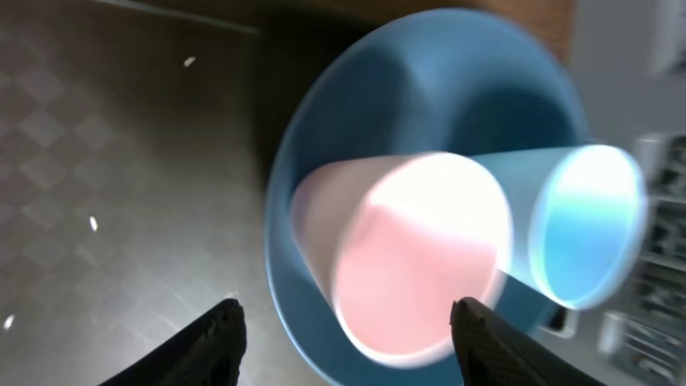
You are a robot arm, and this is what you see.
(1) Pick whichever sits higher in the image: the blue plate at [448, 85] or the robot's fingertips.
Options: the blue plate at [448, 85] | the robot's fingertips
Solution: the blue plate at [448, 85]
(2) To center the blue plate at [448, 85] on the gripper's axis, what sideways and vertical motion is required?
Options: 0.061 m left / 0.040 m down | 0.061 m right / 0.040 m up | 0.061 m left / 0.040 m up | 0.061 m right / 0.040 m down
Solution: 0.061 m right / 0.040 m up
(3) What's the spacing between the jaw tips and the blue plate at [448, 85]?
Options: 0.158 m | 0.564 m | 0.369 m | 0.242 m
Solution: 0.158 m
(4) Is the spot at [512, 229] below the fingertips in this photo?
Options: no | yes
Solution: no
